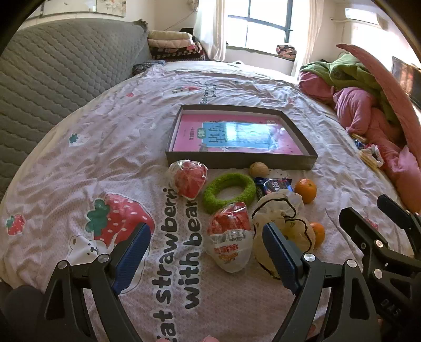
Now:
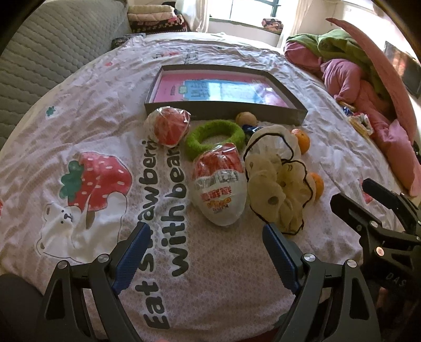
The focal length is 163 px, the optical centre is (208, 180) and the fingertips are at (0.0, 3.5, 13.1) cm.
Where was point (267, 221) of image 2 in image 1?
[268, 270]
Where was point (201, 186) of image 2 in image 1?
[214, 241]
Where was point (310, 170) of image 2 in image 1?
[313, 220]
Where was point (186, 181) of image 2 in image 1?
[202, 231]
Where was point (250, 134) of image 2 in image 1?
[261, 187]
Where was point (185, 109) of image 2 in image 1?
[203, 162]
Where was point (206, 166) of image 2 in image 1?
[219, 224]
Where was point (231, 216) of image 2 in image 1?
[238, 266]
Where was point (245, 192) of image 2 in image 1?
[251, 248]
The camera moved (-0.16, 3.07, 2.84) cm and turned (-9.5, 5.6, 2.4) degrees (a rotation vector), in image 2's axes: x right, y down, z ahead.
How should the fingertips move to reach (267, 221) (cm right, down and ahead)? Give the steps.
Same point in image 1: (268, 270)
Lens distortion: too large to triangulate
Estimated depth ~ 14.1 cm
Right of the camera ~ 5.5 cm
Down from the camera ~ 3.8 cm
Offset = (right, down, depth) - fingertips = (5.5, 3.8, 14.1) - (0.0, 3.5, 13.1) = (5.5, 0.3, 1.0) cm
Between the fingers? no
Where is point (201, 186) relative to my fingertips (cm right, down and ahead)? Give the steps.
Same point in image 1: (214, 241)
Lens distortion: too large to triangulate
Estimated depth ~ 13.9 cm
Right of the camera = (x - centre x) * depth / focal length = (201 - 208) * 13.9 / 163 = -0.6 cm
Down from the camera = (y - centre y) * depth / focal length = (186 - 180) * 13.9 / 163 = 0.5 cm
Offset = (right, down, depth) - fingertips = (-0.6, 0.5, 13.9) - (0.0, 3.5, 13.1) = (-0.6, -3.0, 0.8) cm
Between the fingers? no
